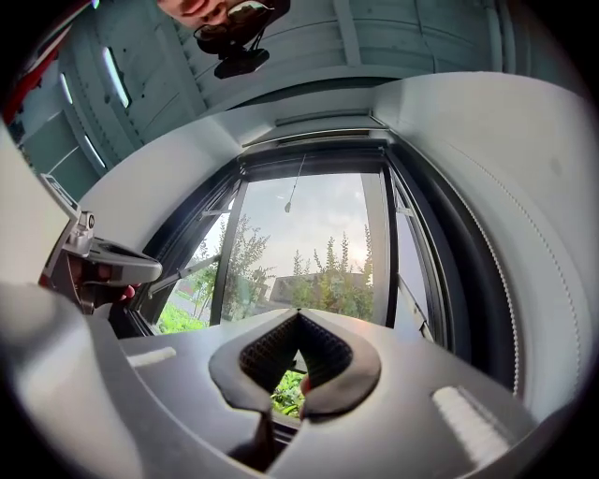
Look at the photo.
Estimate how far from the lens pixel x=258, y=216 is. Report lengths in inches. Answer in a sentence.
Looking through the camera, pixel x=258, y=216 is about 24.9 in away.
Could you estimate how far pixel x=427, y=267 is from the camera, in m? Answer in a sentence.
The estimated depth of pixel x=427, y=267 from the camera is 0.242 m.
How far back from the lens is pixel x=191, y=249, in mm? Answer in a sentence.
Along the camera's viewing axis, pixel x=191, y=249 is 474 mm out.
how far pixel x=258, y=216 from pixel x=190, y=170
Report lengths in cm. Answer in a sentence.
Taking depth into account, pixel x=258, y=216 and pixel x=190, y=170 are 34.2 cm apart.
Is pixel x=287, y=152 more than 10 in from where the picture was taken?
yes
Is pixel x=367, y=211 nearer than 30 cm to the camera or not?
no
